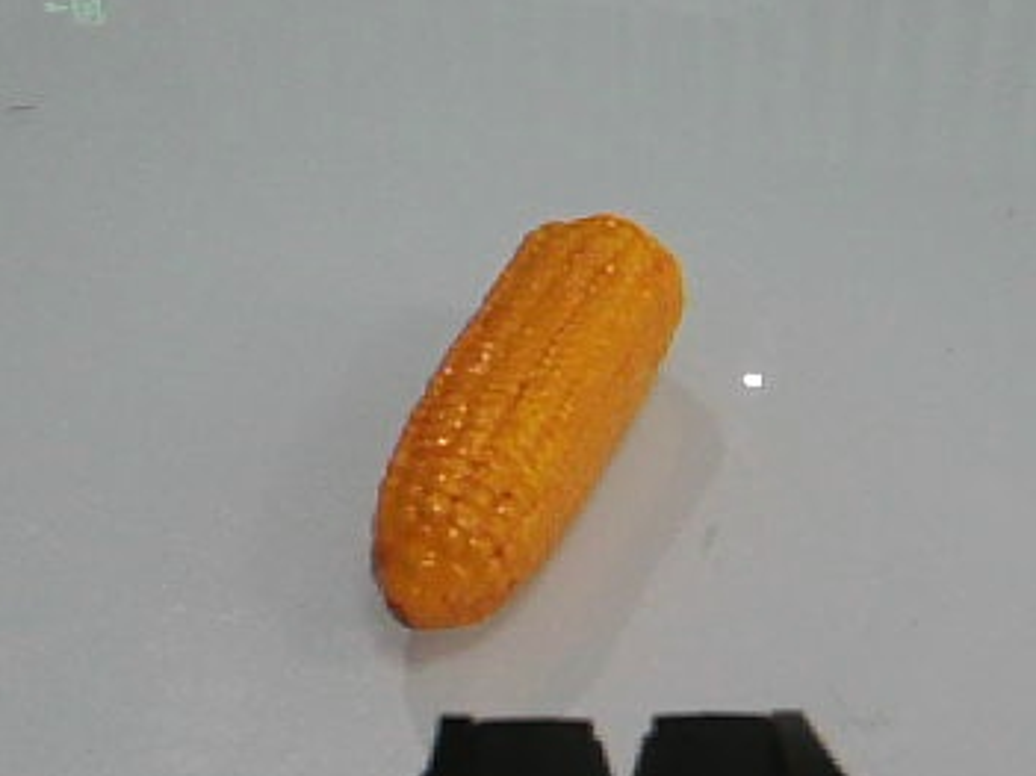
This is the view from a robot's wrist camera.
* **width (the corn at pixel (526, 417)):** 1.8 inches
* **the corn at pixel (526, 417) camera distance:** 12.7 inches
